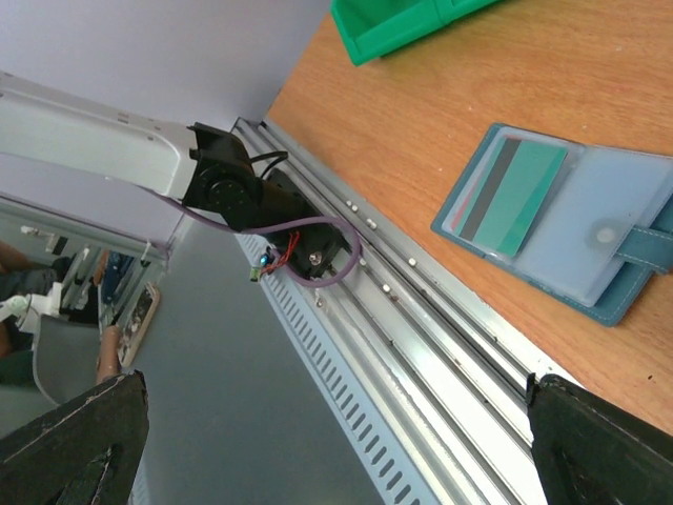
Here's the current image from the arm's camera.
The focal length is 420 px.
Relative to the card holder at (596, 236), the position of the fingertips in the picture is lower.
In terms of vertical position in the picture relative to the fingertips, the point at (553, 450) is further down.
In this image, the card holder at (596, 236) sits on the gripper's right.
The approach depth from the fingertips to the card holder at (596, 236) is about 15.7 cm.
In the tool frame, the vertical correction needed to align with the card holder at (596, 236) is 2.8 cm down.
